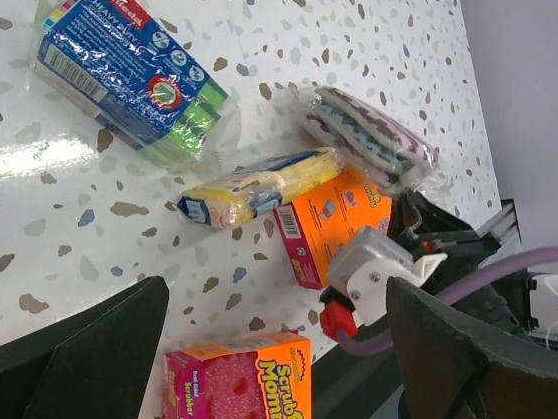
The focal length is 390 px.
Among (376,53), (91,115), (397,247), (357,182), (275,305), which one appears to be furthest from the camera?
(376,53)

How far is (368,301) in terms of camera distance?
231mm

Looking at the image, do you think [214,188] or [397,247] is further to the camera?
[214,188]

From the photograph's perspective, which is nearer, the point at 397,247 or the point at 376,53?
the point at 397,247

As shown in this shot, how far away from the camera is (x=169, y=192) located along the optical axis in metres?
0.35

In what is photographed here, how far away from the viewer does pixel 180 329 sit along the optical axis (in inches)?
13.92

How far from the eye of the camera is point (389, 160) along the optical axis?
347 millimetres

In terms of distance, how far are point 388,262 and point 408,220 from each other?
109 mm

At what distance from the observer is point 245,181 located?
1.029 ft

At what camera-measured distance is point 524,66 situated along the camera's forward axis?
676mm

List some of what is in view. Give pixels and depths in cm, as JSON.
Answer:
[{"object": "yellow block", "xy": [255, 185], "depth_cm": 31.2}]

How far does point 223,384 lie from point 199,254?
11.7 cm

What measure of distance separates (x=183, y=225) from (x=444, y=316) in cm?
29.5

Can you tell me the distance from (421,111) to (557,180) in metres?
0.33

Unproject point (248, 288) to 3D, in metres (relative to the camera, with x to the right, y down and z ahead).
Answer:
(-0.031, 0.081, 0.399)

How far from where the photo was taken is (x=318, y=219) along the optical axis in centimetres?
40.4

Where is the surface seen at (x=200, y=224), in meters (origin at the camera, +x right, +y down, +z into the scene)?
(-0.074, 0.014, 0.371)

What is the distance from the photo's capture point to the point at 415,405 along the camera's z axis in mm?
110
